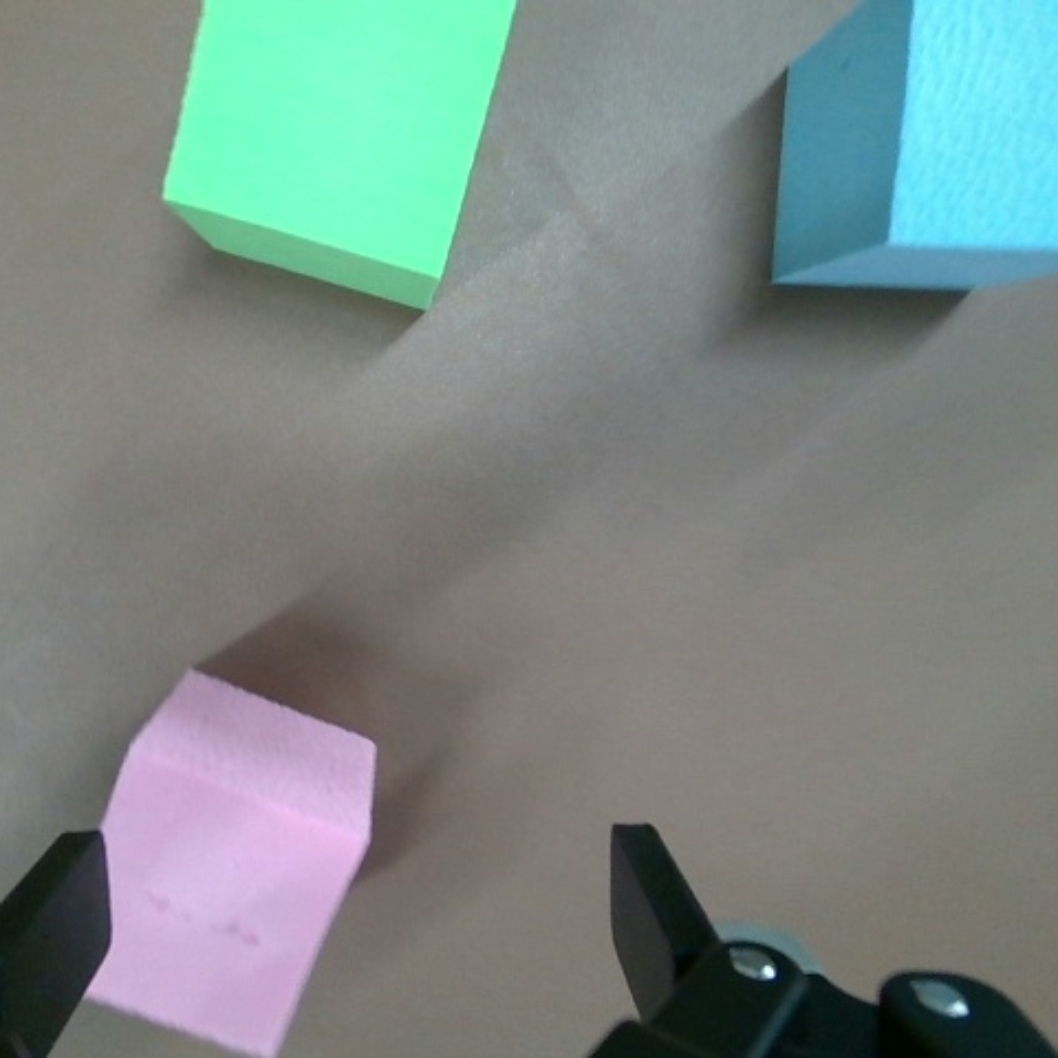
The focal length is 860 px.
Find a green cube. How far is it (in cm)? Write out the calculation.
Location: (336, 133)
Opposite edges: (188, 79), (475, 158)
Size in the image = sqrt((475 - 188)**2 + (158 - 79)**2) = 298 px
Real size ~ 6.0 cm
Distance = focal length * real size / size in the image = 860 * 6.0 / 298 = 17.3 cm
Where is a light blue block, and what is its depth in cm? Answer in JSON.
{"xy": [940, 144], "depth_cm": 18.0}
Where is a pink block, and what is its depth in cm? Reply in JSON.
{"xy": [243, 871], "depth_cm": 20.0}
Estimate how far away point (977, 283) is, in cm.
22.7
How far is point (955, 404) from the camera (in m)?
0.25
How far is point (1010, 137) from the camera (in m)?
0.18
